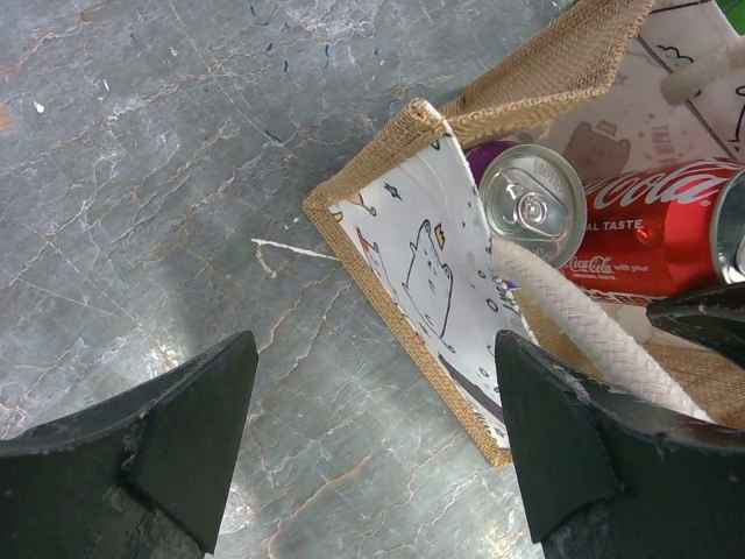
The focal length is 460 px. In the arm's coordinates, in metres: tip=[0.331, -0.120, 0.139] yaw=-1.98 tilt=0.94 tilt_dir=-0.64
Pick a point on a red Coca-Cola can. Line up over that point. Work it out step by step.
Red Coca-Cola can: pixel (666, 227)
Where the gripper would land: (309, 317)
Gap right in the image ≈ 0.118 m
Gap up in the image ≈ 0.039 m
Image right, in the arm's axes = (cos(yaw), sin(yaw)) = (cos(-1.98), sin(-1.98)) = (-0.398, -0.917)
Image up, in the arm's axes = (-sin(yaw), cos(yaw)) = (0.917, -0.398)
Move = gap right × image right + gap up × image up = 0.118 × (-0.398, -0.917) + 0.039 × (0.917, -0.398) = (-0.011, -0.124) m
New position = tip + move = (0.331, -0.120) + (-0.011, -0.124) = (0.320, -0.244) m
Length of the move = √((-0.011)² + (-0.124)²) = 0.124 m
Already lined up (within 0.02 m)? 0.124 ≥ 0.02, so no
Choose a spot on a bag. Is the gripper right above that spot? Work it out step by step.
Bag: pixel (399, 214)
Where the gripper would land: (309, 317)
Gap right in the image ≈ 0.020 m
Gap up in the image ≈ 0.046 m
Image right, in the arm's axes = (cos(yaw), sin(yaw)) = (cos(-1.98), sin(-1.98)) = (-0.398, -0.917)
Image up, in the arm's axes = (-sin(yaw), cos(yaw)) = (0.917, -0.398)
Move = gap right × image right + gap up × image up = 0.020 × (-0.398, -0.917) + 0.046 × (0.917, -0.398) = (0.034, -0.037) m
New position = tip + move = (0.331, -0.120) + (0.034, -0.037) = (0.365, -0.157) m
Length of the move = √(0.034² + (-0.037)²) = 0.050 m
Lined up (within 0.02 m)? 0.050 ≥ 0.02, so no
